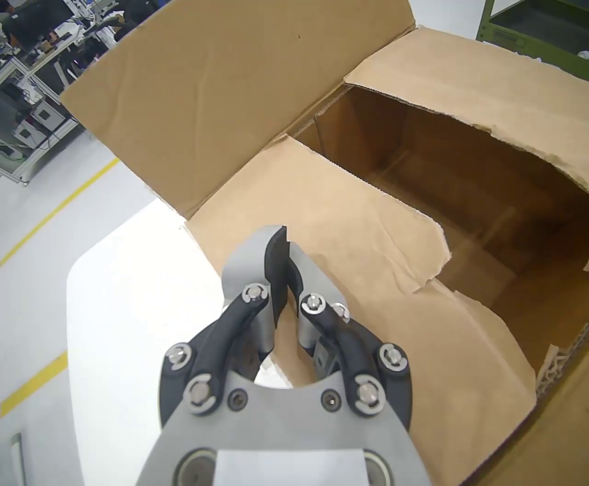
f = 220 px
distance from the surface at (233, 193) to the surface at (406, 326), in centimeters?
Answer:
They're about 15.7 centimeters apart.
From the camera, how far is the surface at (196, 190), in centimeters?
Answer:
19.1 centimeters, roughly.
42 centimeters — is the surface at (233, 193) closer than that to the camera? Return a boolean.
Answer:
true
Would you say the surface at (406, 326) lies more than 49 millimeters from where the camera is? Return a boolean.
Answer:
true
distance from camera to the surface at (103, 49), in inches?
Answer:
Looks like 98.3 inches.
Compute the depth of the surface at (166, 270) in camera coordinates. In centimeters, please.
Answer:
Looks like 39.1 centimeters.
